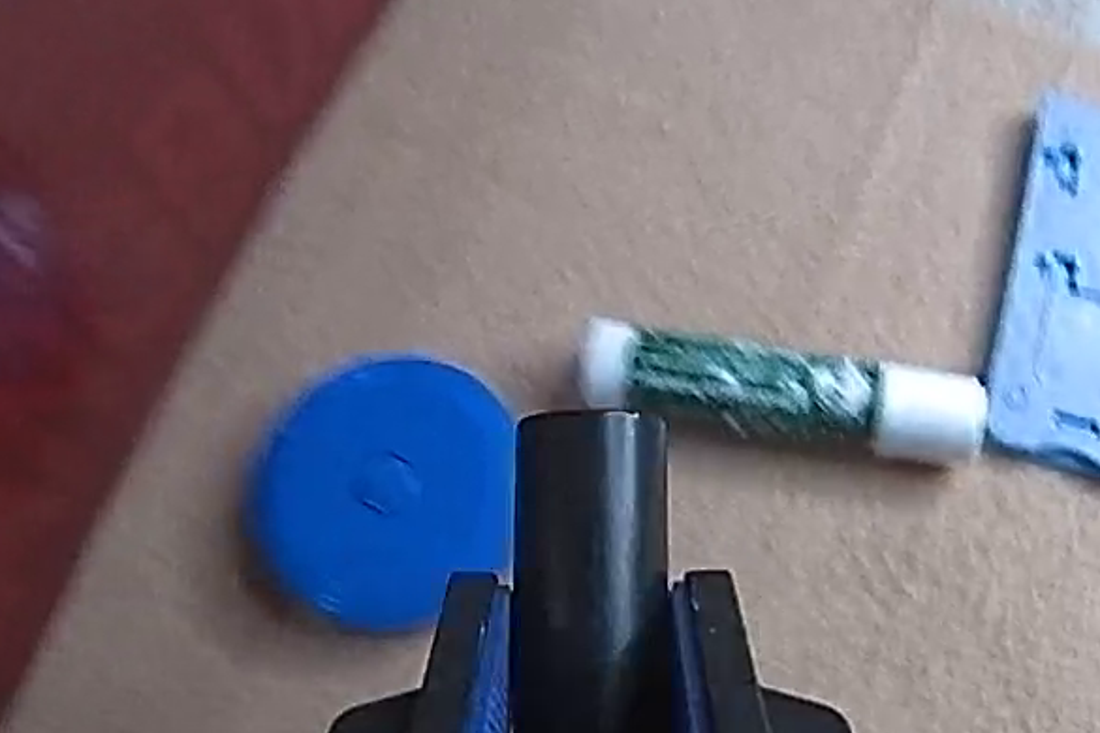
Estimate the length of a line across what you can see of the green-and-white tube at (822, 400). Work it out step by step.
Actual span ≈ 7.3 cm
Opposite edges: (577, 363), (986, 426)
Span in the image = √((986 - 577)² + (426 - 363)²) = 414 px
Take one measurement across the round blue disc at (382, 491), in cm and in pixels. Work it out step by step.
Actual span ≈ 4.9 cm
Opposite edges: (382, 358), (382, 632)
Span in the image = 632 - 358 = 274 px
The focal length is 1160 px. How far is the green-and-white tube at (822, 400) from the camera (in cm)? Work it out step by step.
Depth = focal length × actual span / span in the image = 1160 × 7.3 / 414 = 20.5 cm
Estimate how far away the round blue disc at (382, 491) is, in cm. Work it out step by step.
Depth = focal length × actual span / span in the image = 1160 × 4.9 / 274 = 20.7 cm
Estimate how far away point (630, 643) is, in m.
0.113
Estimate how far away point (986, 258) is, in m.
0.221
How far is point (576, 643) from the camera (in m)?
0.112
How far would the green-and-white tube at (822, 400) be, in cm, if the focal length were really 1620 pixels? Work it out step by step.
Depth = focal length × actual span / span in the image = 1620 × 7.3 / 414 = 28.6 cm
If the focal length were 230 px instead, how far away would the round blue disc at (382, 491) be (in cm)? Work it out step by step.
Depth = focal length × actual span / span in the image = 230 × 4.9 / 274 = 4.1 cm
